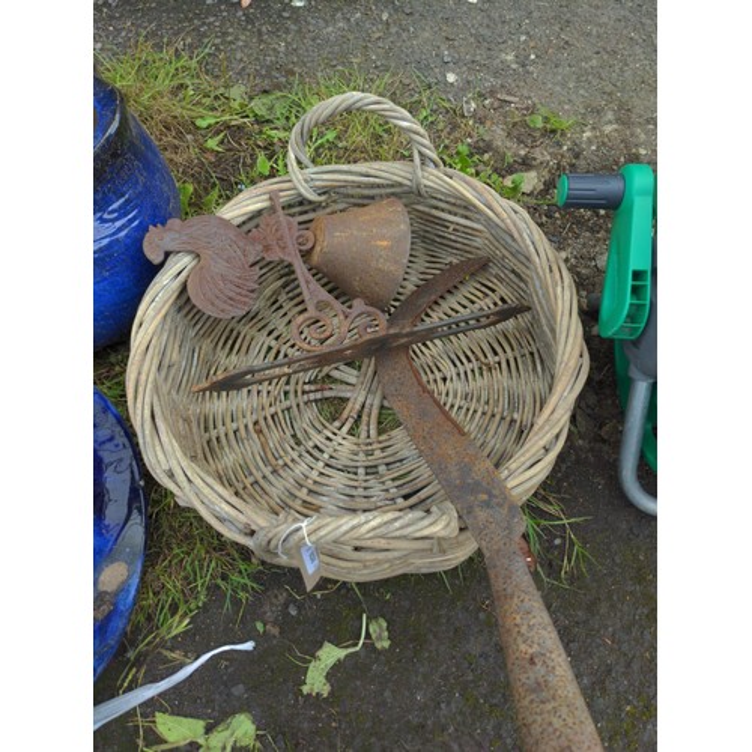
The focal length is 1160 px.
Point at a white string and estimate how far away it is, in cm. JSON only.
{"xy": [155, 688], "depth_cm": 131.5}
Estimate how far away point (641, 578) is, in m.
1.365
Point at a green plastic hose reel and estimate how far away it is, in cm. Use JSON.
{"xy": [629, 306], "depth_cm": 119.4}
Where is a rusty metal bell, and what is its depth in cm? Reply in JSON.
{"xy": [364, 250], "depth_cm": 129.4}
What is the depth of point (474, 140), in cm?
154.2
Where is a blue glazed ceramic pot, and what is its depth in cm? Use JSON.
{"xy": [115, 528], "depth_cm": 131.2}
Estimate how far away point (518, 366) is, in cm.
135.9
